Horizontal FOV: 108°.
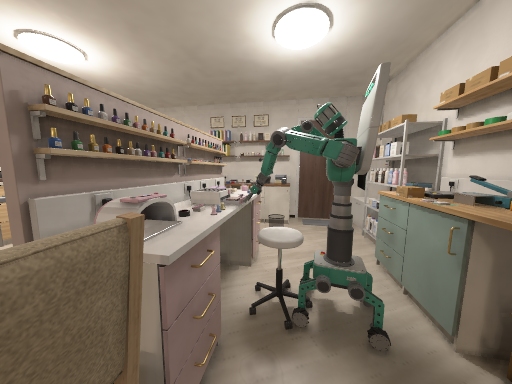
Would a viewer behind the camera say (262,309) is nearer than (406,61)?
Yes

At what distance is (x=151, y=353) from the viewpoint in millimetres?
600

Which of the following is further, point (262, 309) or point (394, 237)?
point (394, 237)

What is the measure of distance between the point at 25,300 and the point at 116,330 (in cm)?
20.5

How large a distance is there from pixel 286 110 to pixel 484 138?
2853 mm

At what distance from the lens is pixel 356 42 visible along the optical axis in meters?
2.034

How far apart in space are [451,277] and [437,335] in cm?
41.2

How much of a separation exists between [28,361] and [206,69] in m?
3.085

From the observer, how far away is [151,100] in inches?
149.76

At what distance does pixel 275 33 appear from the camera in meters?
1.852

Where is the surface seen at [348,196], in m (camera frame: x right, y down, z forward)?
(0.591, 0.029, 1.189)

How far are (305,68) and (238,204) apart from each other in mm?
2310

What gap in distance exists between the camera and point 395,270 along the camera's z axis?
1.617 m

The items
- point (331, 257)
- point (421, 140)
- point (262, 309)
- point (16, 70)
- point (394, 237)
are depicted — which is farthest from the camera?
point (421, 140)

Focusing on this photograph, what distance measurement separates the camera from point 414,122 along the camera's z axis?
1.871 metres

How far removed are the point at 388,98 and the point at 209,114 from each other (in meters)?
3.306

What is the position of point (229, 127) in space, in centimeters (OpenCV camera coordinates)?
(-57.0, -138.8, 400.4)

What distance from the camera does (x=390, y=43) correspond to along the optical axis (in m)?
2.046

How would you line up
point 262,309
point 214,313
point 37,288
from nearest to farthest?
point 37,288 < point 214,313 < point 262,309

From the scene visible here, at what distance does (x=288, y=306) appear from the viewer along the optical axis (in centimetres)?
138.8

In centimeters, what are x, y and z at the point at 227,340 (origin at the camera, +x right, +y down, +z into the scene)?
(-17.0, 88.5, 110.9)

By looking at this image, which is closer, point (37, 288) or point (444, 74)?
point (37, 288)

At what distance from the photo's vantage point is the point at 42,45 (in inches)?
78.95
